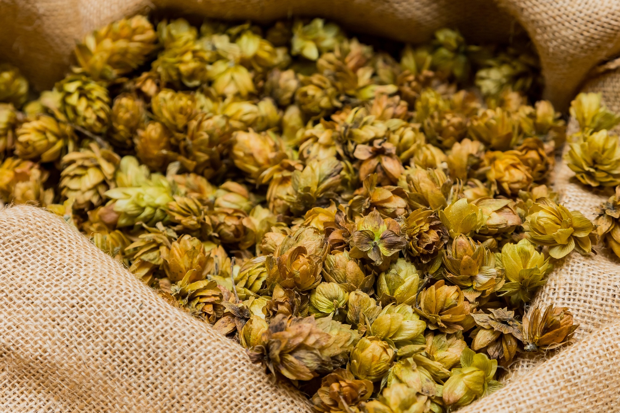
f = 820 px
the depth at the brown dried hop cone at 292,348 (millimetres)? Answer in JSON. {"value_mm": 311}
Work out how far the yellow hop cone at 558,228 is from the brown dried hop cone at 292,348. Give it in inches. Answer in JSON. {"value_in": 4.9}
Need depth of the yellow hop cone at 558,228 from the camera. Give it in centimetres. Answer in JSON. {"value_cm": 34.3}
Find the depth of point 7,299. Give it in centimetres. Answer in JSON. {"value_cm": 33.8}
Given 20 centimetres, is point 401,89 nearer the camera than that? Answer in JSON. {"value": false}
